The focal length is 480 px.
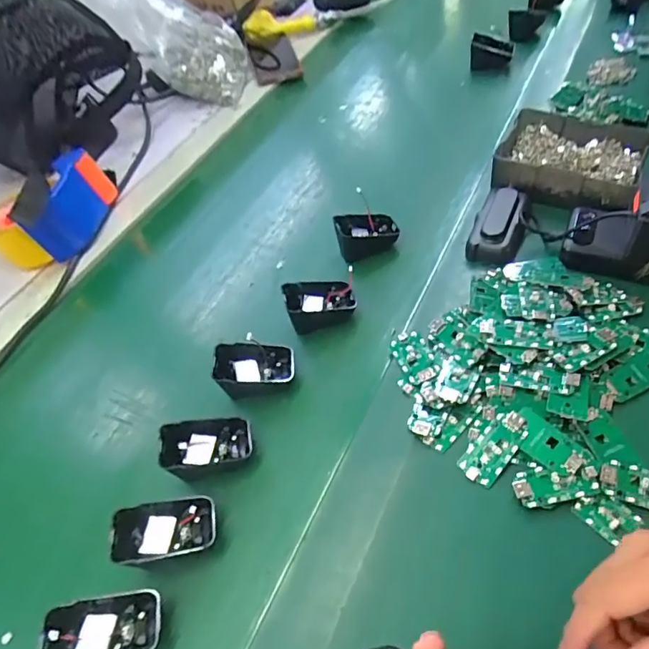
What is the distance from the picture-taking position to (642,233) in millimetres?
418

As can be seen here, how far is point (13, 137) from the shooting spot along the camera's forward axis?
819 millimetres

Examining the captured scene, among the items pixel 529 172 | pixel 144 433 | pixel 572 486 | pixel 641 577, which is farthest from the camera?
pixel 529 172

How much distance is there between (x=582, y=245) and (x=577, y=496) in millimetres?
264

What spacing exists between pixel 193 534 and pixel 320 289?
257 millimetres

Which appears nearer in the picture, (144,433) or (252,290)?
(144,433)

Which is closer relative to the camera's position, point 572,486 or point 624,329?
point 572,486

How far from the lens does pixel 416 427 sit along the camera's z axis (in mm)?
390

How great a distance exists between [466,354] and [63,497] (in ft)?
1.313

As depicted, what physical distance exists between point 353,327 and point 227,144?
535 mm

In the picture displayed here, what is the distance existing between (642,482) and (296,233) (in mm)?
462

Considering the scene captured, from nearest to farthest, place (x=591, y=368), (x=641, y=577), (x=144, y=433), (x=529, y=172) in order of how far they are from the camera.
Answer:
1. (x=641, y=577)
2. (x=591, y=368)
3. (x=144, y=433)
4. (x=529, y=172)

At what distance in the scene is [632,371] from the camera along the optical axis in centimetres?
38.3

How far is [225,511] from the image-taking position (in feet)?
1.302

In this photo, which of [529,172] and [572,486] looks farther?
[529,172]

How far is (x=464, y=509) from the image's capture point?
341mm

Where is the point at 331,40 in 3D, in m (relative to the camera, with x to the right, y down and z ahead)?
(0.027, -0.537, 1.035)

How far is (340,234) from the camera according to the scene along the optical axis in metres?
0.543

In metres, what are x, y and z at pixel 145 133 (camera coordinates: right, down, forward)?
(-0.264, -0.284, 0.856)

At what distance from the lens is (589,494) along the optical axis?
1.058ft

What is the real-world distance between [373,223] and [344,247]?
0.049 m

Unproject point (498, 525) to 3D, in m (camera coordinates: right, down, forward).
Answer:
(0.129, 0.149, 0.327)

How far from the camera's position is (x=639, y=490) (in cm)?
31.9
